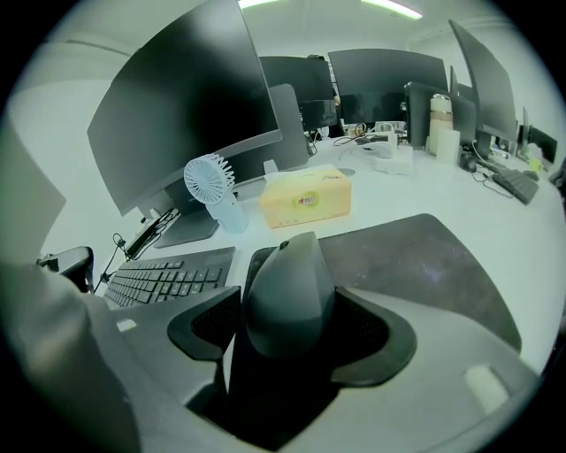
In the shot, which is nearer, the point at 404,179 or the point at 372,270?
the point at 372,270

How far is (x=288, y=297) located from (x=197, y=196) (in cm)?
19.0

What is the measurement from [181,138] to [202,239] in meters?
0.183

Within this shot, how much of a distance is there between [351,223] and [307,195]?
0.229 ft

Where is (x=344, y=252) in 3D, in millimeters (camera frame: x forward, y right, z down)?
(134, 64, 31)

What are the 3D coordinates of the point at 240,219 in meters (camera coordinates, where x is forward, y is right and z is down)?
(0.210, -0.071, -0.006)

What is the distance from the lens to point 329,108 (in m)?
0.538

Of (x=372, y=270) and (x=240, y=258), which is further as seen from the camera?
(x=240, y=258)

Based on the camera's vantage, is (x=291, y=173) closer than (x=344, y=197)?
No

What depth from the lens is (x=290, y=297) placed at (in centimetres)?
7.8

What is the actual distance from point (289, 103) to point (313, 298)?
40.9 cm

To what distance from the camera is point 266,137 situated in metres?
0.179

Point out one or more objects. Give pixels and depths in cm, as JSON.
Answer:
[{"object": "mouse", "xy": [286, 282], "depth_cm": 8.3}, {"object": "yellow tissue box", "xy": [305, 198], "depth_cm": 16.7}]

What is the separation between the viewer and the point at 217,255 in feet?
0.519

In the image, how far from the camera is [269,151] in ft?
1.166

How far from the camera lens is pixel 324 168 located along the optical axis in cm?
19.6

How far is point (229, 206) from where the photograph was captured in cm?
19.1

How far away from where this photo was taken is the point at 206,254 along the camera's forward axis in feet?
0.539
